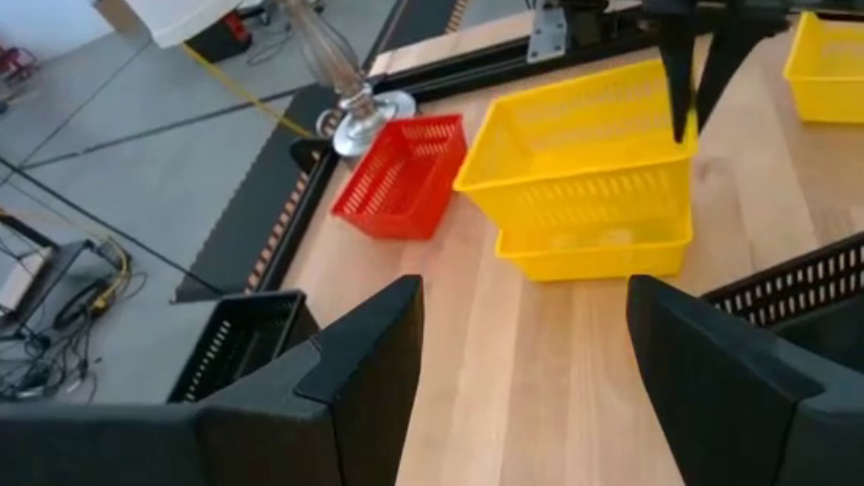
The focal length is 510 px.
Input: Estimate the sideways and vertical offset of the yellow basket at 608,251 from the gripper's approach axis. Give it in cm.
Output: Move 8.8 cm right and 10.3 cm down.
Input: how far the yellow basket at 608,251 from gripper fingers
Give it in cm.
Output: That's about 29.2 cm.
